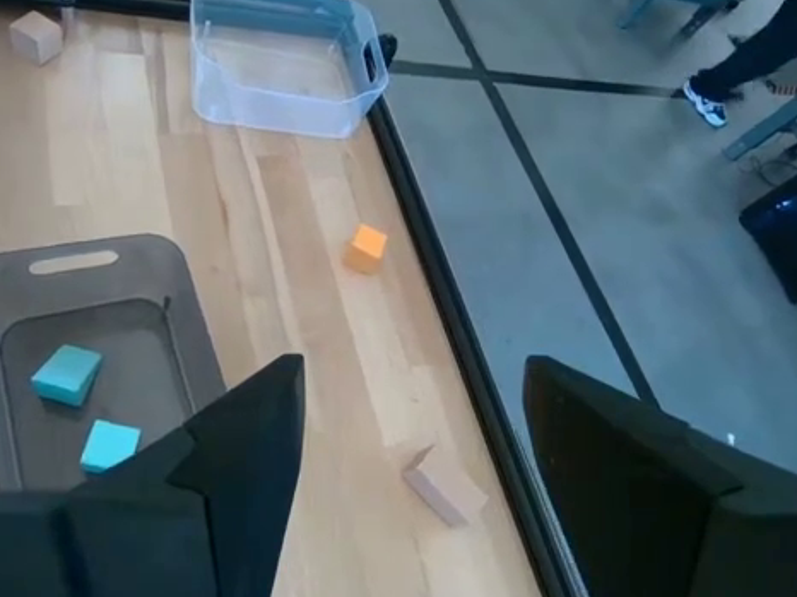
Along the gripper's own axes, the tan wood-coloured block at pixel (436,478) is offset from the fingertips by 5.5 cm to the right, 24.4 cm down and 27.3 cm forward.
Looking down the gripper's axis, the fingertips are behind the orange block at pixel (365,250) by 41.6 cm.
Measured along the approach axis, the fingertips are short of the small teal block at pixel (65,375) by 23.9 cm.
